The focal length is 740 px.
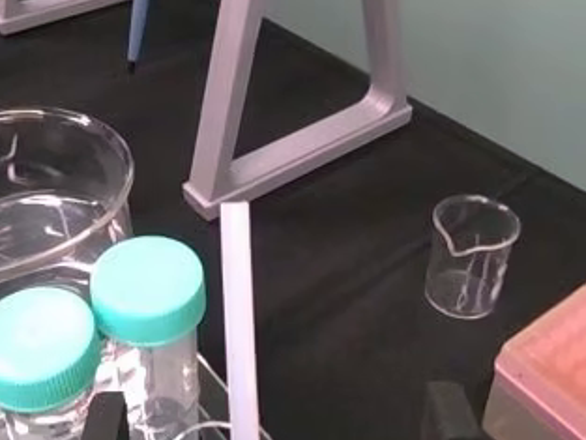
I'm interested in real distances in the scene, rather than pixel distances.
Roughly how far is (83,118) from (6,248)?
0.190ft

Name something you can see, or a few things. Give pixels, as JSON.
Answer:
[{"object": "rod", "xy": [236, 334]}]

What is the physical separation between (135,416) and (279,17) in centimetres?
86.2

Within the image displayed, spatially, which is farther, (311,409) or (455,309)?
(455,309)

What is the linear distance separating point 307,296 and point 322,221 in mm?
56

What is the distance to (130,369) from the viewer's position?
22.3cm

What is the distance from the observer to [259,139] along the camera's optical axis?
0.481 metres

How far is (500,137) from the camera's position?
0.828 m

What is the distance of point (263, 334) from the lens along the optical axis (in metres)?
0.363

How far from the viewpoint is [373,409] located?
33.4 centimetres

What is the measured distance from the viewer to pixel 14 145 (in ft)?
0.951

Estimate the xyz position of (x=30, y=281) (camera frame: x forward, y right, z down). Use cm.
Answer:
(22.5, -8.1, 1.9)

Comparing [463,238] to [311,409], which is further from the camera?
[463,238]

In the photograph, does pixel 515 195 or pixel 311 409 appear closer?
pixel 311 409

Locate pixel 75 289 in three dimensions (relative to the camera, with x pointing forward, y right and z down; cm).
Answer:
(22.8, -6.8, 2.2)

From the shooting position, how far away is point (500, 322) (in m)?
0.371

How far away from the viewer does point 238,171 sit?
1.405ft

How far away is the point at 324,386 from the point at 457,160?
0.621 ft
